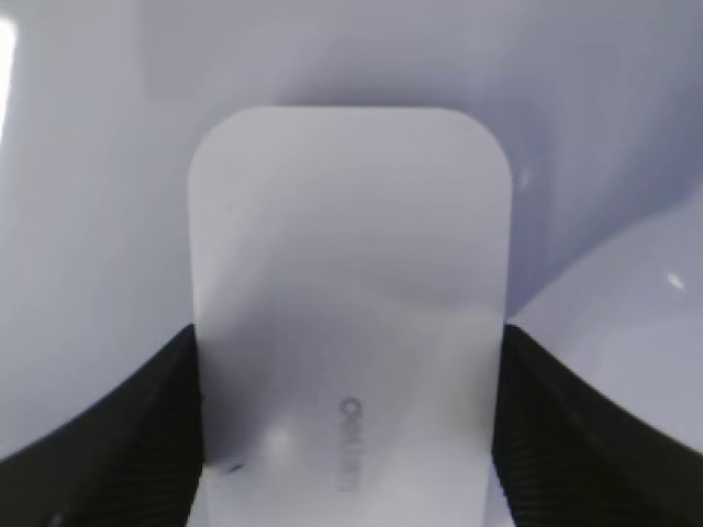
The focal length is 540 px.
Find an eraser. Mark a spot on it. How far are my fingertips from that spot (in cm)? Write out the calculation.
Where the fingertips would meet: pixel (348, 356), depth: about 12.1 cm
Eraser: pixel (348, 242), depth: about 10.7 cm
Forward = object depth - fingertip depth = 10.7 - 12.1 = -1.4 cm
Right of the fingertips: about 0.0 cm
Down from the fingertips: about -2.6 cm
Total distance = sqrt(forward^2 + right^2 + down^2) = sqrt((-1.4)^2 + 0.0^2 + (-2.6)^2) = 3.0 cm
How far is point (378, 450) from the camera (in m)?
0.116
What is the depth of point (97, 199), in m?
0.127
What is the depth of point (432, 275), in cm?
10.8
